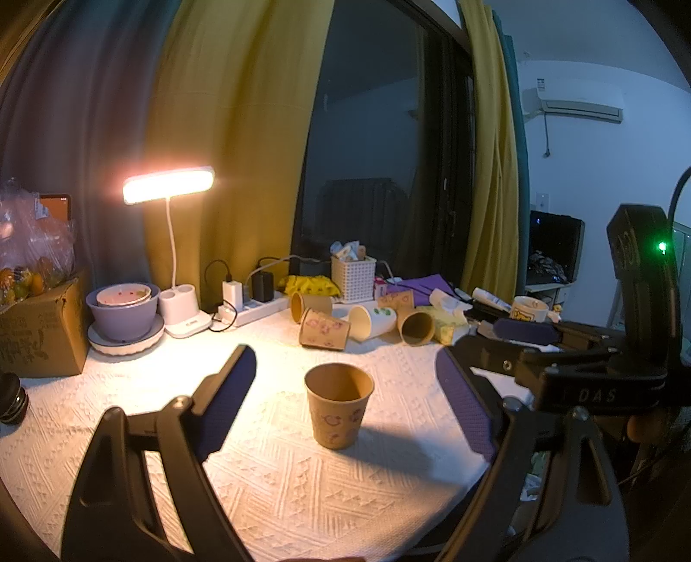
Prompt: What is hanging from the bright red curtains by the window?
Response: The curtains are yellow and grey-blue, not red.

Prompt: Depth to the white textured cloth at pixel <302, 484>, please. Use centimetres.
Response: 20.3

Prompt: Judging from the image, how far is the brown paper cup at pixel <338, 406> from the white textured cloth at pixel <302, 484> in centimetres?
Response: 9.5

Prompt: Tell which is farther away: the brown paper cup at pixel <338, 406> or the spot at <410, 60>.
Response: spot at <410, 60>

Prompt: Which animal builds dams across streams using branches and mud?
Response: Beavers build dams from branches and mud.

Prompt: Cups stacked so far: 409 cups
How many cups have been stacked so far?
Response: So far, 409 cups have been stacked.

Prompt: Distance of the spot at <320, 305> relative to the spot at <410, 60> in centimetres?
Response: 136.8

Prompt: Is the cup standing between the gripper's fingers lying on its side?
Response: No, that cup is standing upright.

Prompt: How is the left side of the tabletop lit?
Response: It is brightly lit by a glowing desk lamp.

